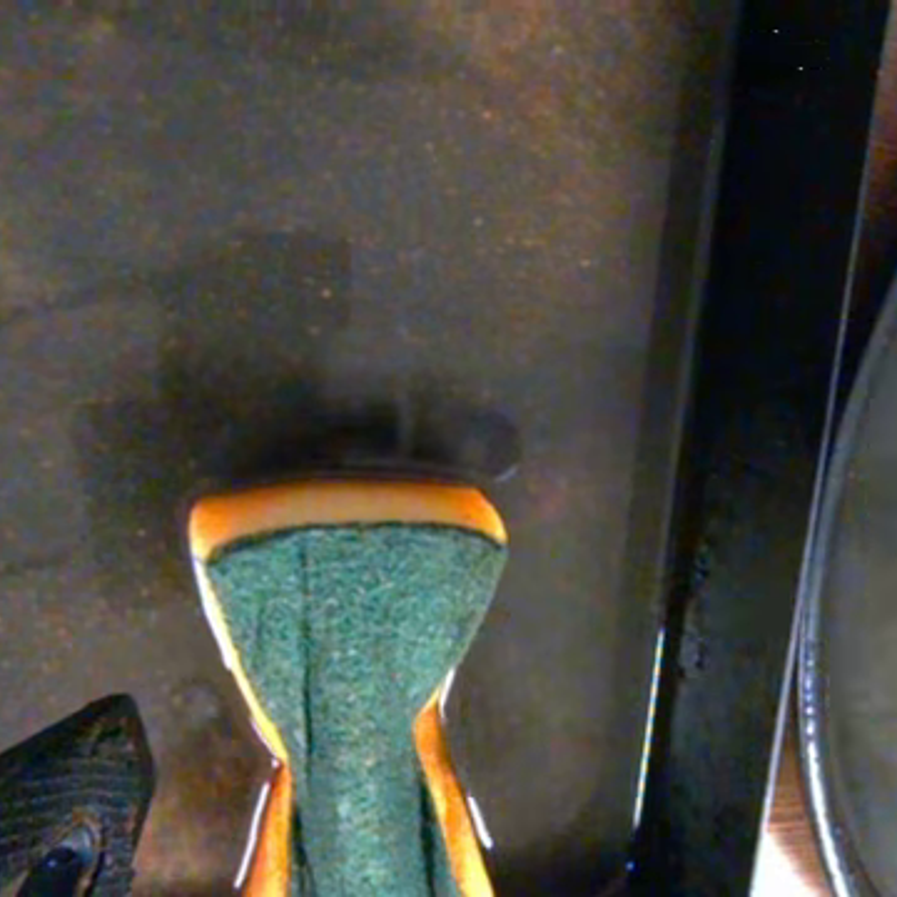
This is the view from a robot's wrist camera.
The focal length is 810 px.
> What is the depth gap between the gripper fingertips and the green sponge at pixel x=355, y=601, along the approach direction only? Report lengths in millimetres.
Approximately 38 mm.
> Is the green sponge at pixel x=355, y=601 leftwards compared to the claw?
yes
